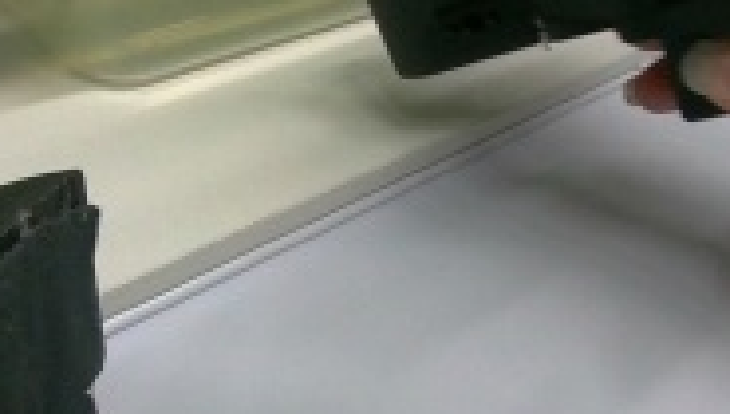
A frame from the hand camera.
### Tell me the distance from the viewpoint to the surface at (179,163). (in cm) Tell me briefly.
The surface at (179,163) has a depth from the camera of 21.6 cm.

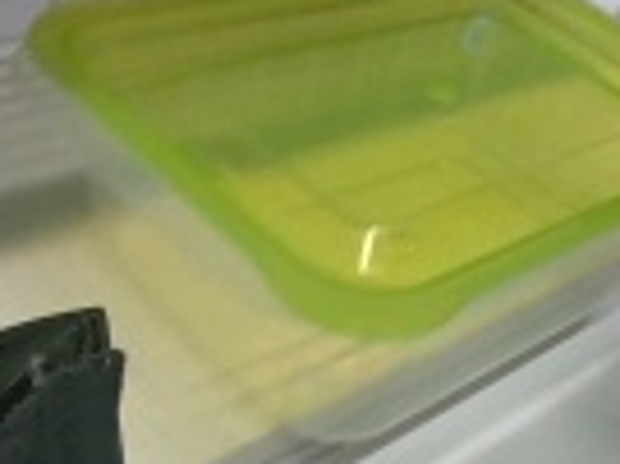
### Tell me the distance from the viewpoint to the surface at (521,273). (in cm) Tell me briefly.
The surface at (521,273) has a depth from the camera of 18.2 cm.

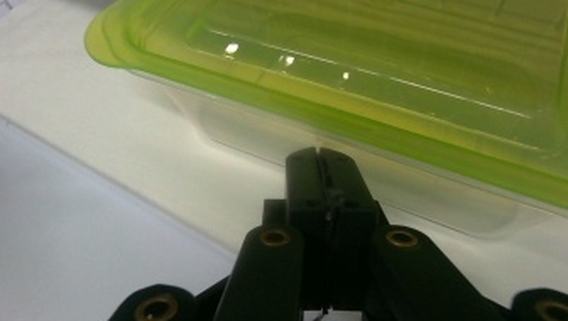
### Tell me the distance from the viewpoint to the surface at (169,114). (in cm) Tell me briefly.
The surface at (169,114) has a depth from the camera of 15.8 cm.

